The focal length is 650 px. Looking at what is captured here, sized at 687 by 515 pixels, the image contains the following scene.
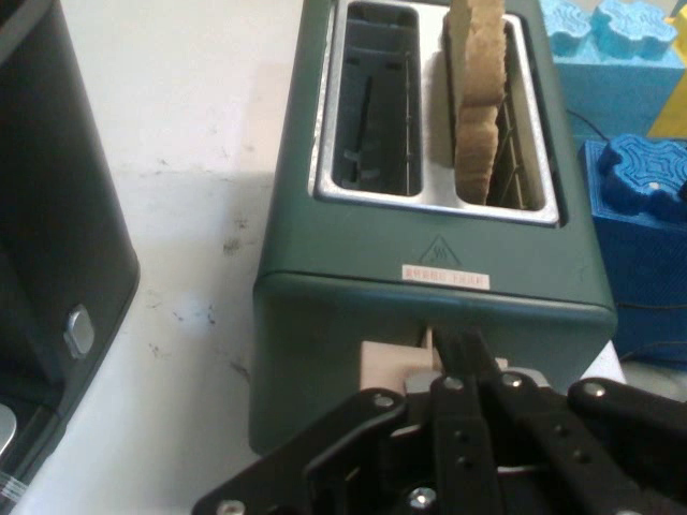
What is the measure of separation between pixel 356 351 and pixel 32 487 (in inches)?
7.35

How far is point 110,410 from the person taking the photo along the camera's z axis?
0.342m

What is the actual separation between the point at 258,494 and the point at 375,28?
269 millimetres

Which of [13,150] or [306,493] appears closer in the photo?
[306,493]

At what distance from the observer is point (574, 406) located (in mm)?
135

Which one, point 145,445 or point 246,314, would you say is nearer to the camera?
point 145,445

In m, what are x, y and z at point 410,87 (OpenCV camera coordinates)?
(0.031, -0.079, 0.302)

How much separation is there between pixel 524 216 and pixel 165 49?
0.399 metres

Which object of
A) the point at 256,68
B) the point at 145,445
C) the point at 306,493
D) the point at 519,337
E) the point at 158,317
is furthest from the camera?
the point at 256,68

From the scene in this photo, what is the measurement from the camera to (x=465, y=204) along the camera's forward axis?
0.795ft

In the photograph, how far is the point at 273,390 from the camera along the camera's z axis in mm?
269

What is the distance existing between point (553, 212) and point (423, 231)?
0.171 feet

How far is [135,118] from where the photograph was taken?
19.07 inches

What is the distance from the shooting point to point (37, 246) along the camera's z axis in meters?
0.273

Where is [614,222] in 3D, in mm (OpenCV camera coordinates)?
(340, -43, 824)

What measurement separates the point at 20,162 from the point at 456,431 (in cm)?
20.8

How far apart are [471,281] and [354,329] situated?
4.4 cm

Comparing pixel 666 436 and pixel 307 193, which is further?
pixel 307 193

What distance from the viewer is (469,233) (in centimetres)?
23.4

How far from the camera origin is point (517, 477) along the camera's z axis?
0.114 metres

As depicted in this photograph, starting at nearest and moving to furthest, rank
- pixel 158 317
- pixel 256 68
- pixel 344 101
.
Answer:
pixel 344 101, pixel 158 317, pixel 256 68

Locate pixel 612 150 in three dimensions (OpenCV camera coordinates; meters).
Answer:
(0.348, -0.138, 0.851)

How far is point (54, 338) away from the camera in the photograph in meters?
0.301
